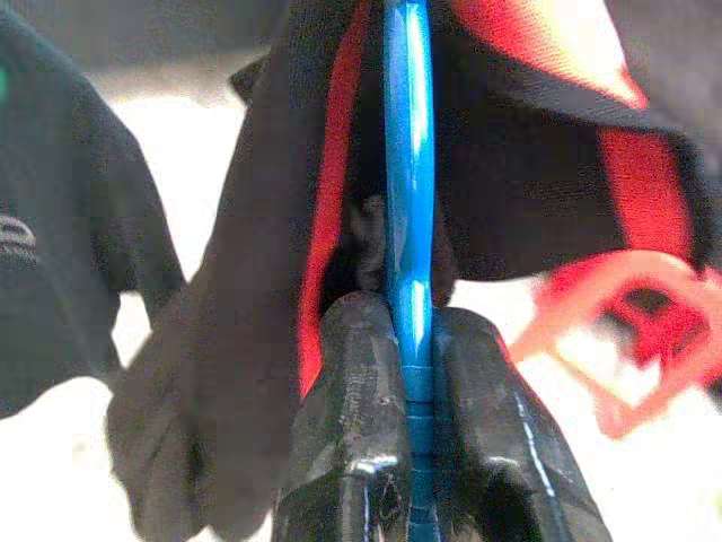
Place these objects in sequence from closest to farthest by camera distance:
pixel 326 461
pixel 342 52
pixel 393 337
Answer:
pixel 326 461
pixel 393 337
pixel 342 52

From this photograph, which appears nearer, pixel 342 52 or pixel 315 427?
pixel 315 427

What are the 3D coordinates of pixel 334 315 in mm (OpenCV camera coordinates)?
(-6, 8, 85)

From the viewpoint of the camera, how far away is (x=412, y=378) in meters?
0.08

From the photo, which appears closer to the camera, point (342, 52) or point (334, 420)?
point (334, 420)

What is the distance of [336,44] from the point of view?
0.10m

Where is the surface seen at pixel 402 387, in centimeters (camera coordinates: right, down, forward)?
(0.5, 1.7, 6.6)

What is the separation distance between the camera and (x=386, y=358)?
6.9 cm

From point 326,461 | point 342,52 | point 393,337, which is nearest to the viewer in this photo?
point 326,461

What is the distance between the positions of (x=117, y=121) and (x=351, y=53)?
29.6 centimetres

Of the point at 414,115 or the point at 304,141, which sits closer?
the point at 414,115

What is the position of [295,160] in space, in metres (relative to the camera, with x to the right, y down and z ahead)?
(-0.016, -0.026, 0.106)

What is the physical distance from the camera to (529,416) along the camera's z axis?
2.39 inches

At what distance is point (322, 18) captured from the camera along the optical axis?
96mm

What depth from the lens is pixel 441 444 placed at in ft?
0.22

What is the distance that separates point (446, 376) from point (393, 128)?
0.151 ft

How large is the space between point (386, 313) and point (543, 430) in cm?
3.5

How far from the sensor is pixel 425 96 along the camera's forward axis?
0.276ft

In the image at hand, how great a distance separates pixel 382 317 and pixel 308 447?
0.098ft

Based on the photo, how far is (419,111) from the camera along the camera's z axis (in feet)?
0.27

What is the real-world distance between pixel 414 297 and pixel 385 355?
0.01 m

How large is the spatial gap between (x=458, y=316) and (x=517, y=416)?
2.4cm

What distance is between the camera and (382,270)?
107mm
